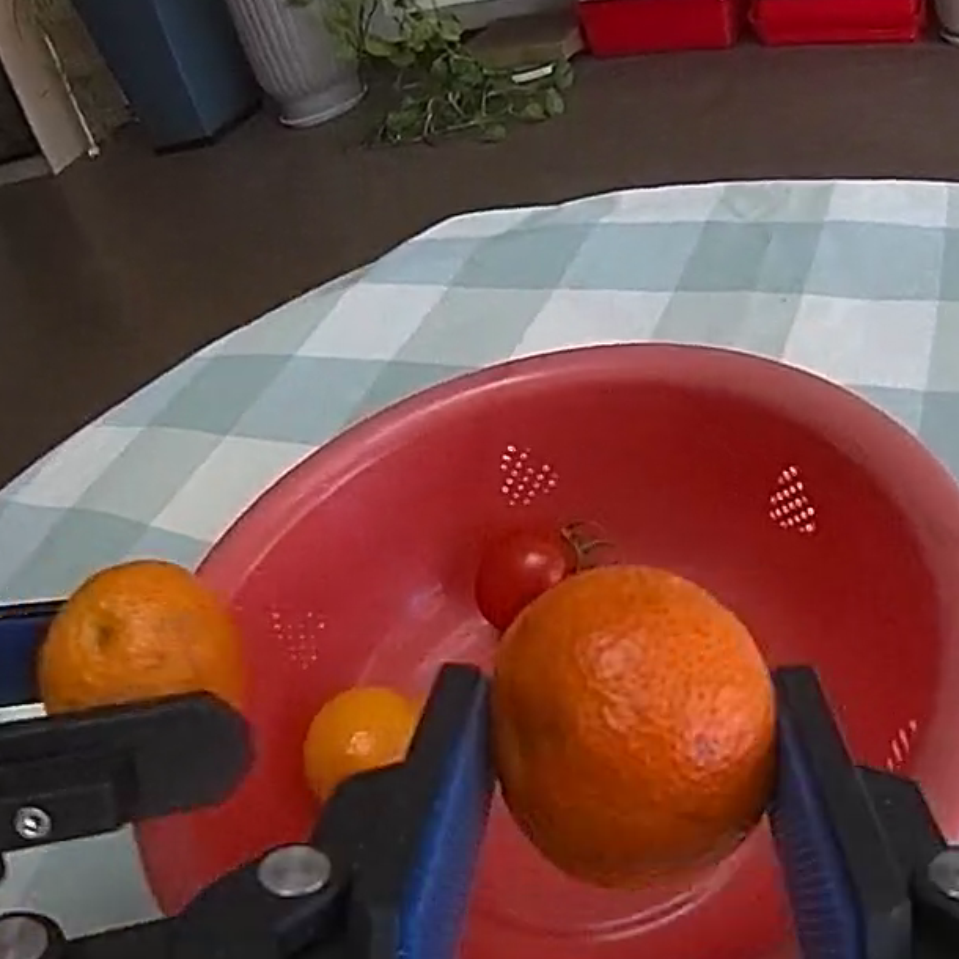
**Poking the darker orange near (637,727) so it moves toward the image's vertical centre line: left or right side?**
right

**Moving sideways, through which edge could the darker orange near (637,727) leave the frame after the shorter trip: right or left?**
right

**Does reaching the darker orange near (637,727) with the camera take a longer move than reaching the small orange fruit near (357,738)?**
no

